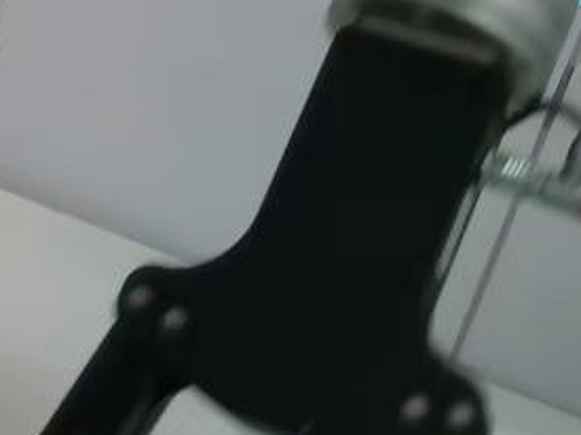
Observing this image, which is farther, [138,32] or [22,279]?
[138,32]

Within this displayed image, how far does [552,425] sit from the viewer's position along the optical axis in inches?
32.14

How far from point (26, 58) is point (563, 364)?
1.394 ft

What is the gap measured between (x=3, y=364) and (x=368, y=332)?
360 millimetres

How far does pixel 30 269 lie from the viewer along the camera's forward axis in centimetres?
76.4

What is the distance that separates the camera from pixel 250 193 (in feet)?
2.907

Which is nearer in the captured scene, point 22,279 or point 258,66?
point 22,279

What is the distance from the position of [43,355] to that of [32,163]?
30.3 centimetres

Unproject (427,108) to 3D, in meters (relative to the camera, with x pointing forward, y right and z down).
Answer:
(0.308, 0.033, -0.026)

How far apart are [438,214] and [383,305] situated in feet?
0.083

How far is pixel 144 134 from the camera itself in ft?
2.947

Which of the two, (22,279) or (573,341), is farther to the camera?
(573,341)

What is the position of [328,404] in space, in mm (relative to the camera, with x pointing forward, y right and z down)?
(296, 9, 43)

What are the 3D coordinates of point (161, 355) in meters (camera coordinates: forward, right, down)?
(0.305, -0.031, 0.033)

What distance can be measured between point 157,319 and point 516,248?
1.892 ft

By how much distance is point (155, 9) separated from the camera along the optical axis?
2.904 feet

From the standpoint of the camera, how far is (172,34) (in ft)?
2.902

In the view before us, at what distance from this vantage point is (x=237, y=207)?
2.918 feet

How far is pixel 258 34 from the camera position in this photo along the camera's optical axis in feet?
2.856

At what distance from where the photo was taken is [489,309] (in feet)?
2.829

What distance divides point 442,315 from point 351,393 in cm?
58.5
